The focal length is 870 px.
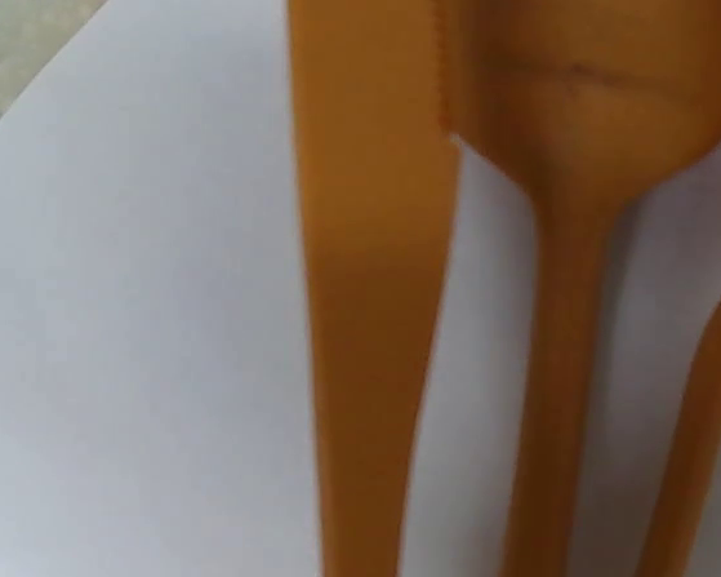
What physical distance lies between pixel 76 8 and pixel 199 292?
0.153 ft

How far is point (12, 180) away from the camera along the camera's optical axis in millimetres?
119

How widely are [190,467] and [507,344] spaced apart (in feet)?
0.15

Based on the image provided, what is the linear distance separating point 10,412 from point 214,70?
0.06 metres

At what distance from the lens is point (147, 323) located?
0.11 metres

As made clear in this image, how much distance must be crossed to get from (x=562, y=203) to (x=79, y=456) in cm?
7.4

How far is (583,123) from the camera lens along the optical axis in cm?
8.8

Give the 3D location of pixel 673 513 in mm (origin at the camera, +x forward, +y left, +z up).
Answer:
(97, -38, -26)

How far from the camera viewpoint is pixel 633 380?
10.1 cm

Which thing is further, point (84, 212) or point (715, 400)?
point (84, 212)

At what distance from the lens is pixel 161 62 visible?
0.371 ft

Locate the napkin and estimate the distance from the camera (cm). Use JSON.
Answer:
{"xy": [78, 455], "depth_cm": 11.7}

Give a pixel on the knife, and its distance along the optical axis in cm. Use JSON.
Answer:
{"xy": [363, 196], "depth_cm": 6.9}

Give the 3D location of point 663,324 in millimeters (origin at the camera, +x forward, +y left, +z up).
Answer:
(100, -36, -4)

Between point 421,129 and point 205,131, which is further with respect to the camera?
point 205,131

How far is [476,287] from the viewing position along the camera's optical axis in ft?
0.34

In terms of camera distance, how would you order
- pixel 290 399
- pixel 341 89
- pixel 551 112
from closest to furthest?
pixel 341 89
pixel 551 112
pixel 290 399

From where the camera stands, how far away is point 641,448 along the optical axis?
10.1 cm

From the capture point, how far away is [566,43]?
0.09m
